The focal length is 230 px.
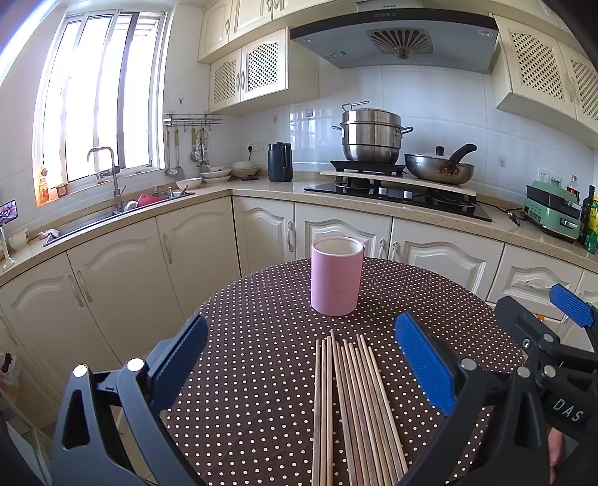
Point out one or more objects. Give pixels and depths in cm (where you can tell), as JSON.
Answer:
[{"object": "wok", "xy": [439, 166], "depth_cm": 71.0}, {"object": "steel pot", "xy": [369, 138], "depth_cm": 87.1}, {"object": "pink cylindrical holder", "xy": [337, 279], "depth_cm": 36.9}, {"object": "round polka-dot table", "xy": [261, 354], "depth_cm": 29.4}, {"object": "sink", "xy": [111, 213]}, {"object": "dark kettle", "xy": [279, 162], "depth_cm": 124.9}]

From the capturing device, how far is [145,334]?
0.869 m

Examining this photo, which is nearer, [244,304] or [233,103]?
[244,304]

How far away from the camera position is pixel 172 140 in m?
1.268

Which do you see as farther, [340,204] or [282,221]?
[282,221]

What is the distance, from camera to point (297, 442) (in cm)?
17.6

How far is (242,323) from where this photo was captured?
1.166 ft

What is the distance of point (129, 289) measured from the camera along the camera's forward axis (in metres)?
0.780

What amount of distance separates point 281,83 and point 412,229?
3.420ft

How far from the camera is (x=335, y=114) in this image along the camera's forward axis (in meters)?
1.266

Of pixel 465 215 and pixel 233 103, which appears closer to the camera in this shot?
pixel 465 215

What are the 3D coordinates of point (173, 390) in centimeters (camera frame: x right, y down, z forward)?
(-5.2, 5.7, 7.1)

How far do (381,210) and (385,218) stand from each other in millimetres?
32

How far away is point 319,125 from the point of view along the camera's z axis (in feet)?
4.449

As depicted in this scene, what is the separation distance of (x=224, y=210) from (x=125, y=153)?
0.874 metres

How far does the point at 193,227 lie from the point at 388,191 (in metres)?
0.894

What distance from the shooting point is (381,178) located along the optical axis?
85.9cm

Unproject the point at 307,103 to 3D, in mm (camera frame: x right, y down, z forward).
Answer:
(39, -997, 1334)
